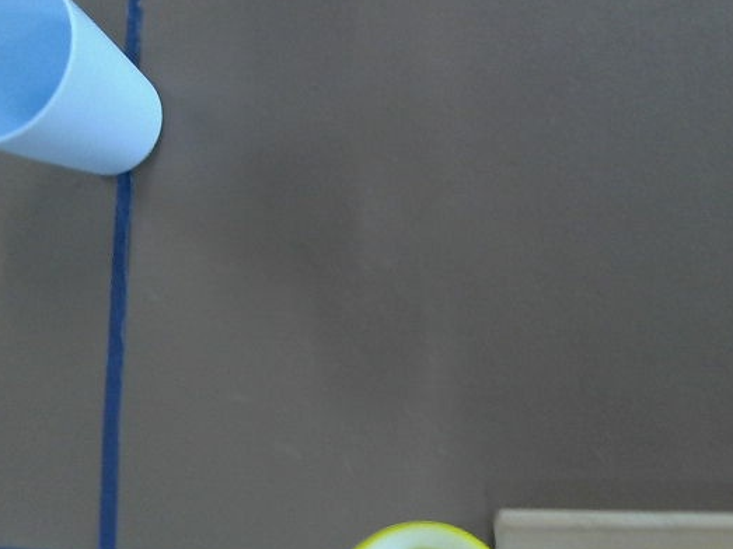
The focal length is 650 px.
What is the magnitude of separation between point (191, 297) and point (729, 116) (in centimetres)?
25.9

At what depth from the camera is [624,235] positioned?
10.95 inches

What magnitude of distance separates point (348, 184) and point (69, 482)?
0.21m

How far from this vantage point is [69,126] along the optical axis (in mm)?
275

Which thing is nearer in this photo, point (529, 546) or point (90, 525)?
point (529, 546)

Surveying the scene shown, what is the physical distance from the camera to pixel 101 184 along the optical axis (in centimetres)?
34.7

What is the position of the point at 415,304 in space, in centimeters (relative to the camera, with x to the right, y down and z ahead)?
(2.3, 1.4, 29.7)

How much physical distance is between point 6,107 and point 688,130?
1.021 feet

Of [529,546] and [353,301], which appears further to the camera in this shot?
[353,301]

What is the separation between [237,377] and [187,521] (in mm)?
73

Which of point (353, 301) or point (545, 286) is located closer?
point (545, 286)

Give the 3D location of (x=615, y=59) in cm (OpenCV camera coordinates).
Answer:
(11.1, -9.6, 28.8)

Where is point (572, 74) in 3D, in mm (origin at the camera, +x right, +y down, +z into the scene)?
(93, -90, 292)

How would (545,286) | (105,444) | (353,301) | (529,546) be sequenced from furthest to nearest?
(105,444) → (353,301) → (545,286) → (529,546)

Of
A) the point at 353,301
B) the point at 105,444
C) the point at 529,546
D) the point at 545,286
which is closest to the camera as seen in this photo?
the point at 529,546

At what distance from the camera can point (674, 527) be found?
0.25 m

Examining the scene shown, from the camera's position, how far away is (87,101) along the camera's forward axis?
10.88 inches

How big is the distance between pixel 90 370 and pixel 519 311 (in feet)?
0.71

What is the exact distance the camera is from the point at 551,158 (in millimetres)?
290

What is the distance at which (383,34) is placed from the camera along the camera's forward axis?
0.32m

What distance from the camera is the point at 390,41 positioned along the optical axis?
316 millimetres

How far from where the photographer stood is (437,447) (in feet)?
0.94

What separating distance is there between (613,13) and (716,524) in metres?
0.22
